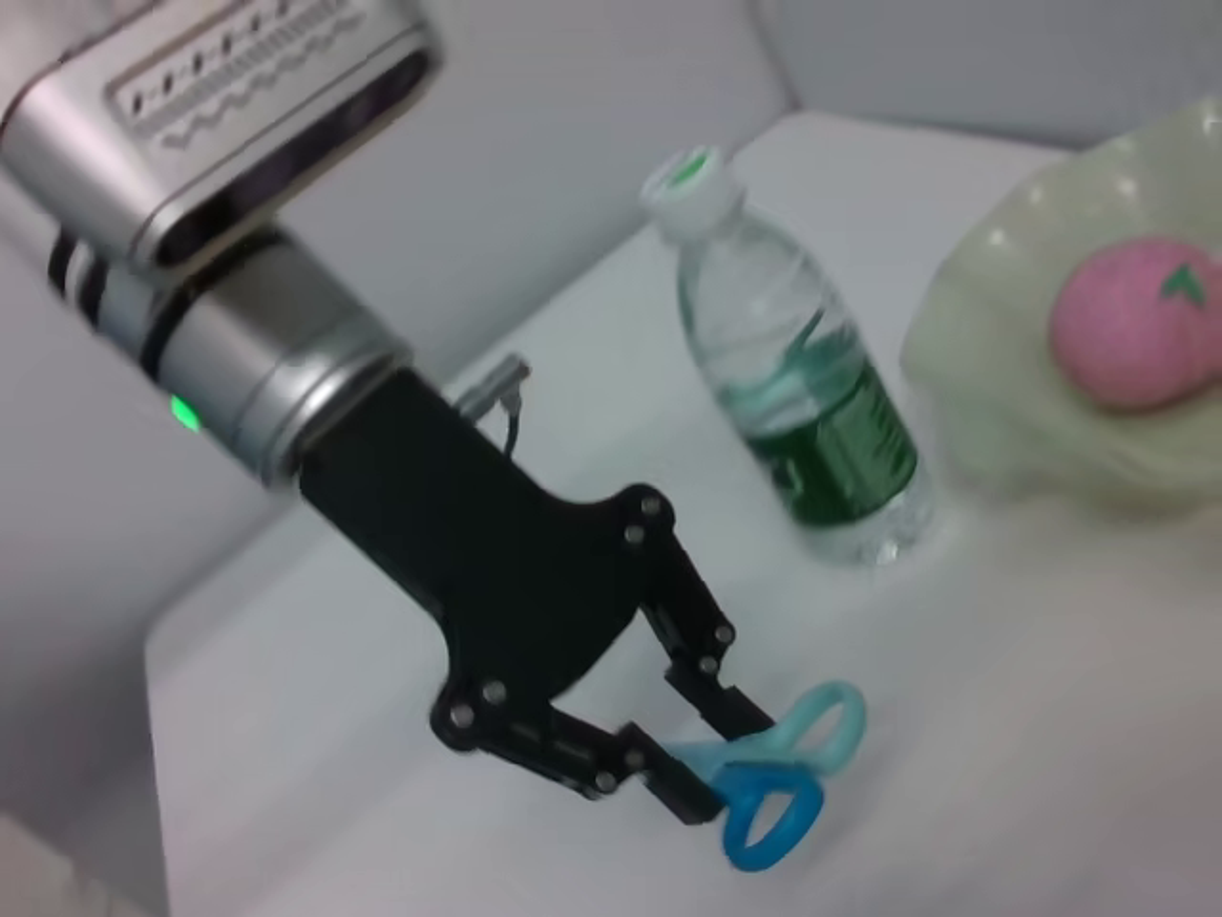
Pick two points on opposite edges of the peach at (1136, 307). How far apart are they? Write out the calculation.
True size ~ 6.3 cm
Edge pixels: (1136, 241), (1136, 409)
Size in pixels = 409 - 241 = 168 px
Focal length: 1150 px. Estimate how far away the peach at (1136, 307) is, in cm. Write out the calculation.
Depth = focal length * true size / size in pixels = 1150 * 6.3 / 168 = 43.1 cm
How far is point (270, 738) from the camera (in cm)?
61.8
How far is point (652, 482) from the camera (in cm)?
60.2
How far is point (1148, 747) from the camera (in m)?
0.357
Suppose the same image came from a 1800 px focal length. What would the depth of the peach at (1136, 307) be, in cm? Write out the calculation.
Depth = focal length * true size / size in pixels = 1800 * 6.3 / 168 = 67.5 cm
